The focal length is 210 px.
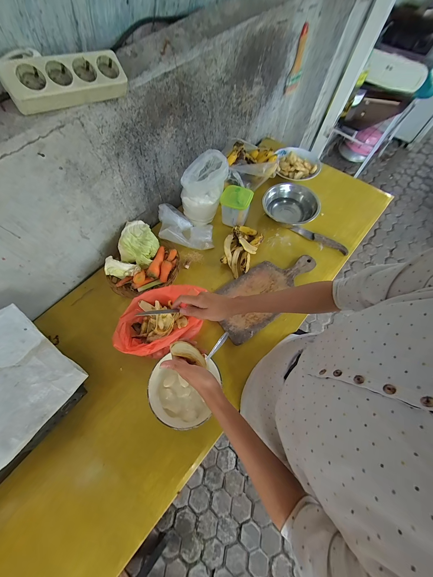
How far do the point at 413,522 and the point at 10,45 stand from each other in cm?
77.8

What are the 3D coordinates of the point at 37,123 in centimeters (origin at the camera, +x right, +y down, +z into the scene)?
(-32.2, -29.8, 38.4)

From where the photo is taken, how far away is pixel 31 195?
1.445ft

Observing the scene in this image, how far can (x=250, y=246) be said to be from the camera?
2.249ft

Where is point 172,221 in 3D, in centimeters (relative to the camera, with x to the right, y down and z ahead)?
(-14.3, -21.9, 69.2)

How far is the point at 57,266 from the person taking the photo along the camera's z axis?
0.592 metres

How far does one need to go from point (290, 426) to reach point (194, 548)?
1.227m

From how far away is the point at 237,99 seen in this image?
28.99 inches

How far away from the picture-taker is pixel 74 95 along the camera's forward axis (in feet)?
1.273

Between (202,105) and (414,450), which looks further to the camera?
(202,105)

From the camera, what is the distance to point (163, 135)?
594 mm

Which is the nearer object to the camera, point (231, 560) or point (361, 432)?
point (361, 432)

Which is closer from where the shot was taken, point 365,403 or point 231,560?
point 365,403

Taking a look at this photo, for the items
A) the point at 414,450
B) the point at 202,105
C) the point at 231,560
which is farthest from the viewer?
the point at 231,560

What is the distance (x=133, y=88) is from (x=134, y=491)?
892 millimetres

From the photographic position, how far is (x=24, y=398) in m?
0.441

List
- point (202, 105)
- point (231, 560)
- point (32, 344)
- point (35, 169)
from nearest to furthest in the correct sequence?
1. point (35, 169)
2. point (32, 344)
3. point (202, 105)
4. point (231, 560)

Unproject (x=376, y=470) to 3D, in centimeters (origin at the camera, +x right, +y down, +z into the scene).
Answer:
(12.9, 14.6, 17.1)

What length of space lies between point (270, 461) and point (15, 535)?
0.565 metres

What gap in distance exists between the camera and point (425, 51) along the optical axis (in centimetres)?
113.1

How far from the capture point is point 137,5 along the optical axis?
454 millimetres

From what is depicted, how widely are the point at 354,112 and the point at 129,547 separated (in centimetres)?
190.5

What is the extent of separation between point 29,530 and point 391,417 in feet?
2.352
